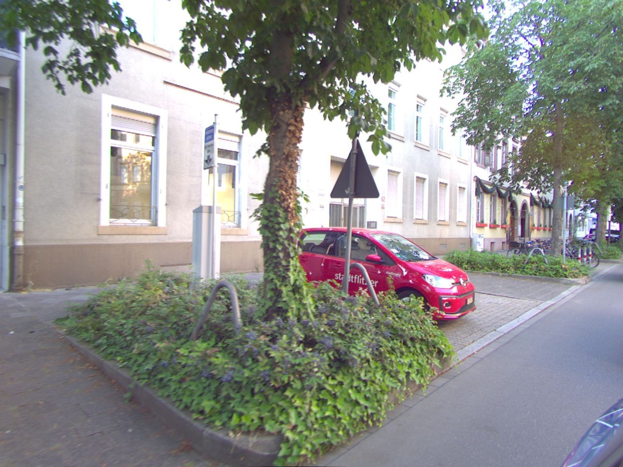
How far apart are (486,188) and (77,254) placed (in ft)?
76.9

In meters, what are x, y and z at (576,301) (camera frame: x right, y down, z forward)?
(5.68, 1.41, 8.52)

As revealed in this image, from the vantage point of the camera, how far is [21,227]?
6.75 m

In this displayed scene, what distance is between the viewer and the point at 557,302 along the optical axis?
850 centimetres

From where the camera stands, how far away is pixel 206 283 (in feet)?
18.6

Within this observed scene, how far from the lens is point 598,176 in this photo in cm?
2212

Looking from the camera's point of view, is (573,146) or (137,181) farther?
(573,146)

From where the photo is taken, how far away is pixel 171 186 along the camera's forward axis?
8959 mm

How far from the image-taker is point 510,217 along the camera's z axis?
28.3 m

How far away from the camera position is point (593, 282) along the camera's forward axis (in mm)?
11980

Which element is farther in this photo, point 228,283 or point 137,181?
point 137,181

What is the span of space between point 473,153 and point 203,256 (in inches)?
806

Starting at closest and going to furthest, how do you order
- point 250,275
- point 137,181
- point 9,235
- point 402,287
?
point 402,287 → point 9,235 → point 137,181 → point 250,275

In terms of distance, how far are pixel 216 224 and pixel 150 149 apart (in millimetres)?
3478

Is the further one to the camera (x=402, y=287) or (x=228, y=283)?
(x=402, y=287)

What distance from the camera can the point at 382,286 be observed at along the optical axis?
618 cm

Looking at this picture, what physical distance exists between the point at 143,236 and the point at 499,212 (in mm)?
24550

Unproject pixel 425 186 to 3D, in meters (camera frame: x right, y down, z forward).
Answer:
(5.46, -2.20, 18.78)

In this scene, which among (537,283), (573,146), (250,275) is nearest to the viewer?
(250,275)

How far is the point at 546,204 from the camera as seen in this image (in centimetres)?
3609

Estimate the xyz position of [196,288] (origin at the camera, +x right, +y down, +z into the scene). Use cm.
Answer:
(-174, 80, 577)

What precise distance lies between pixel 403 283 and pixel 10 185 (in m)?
6.98

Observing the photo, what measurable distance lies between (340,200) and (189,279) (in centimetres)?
917
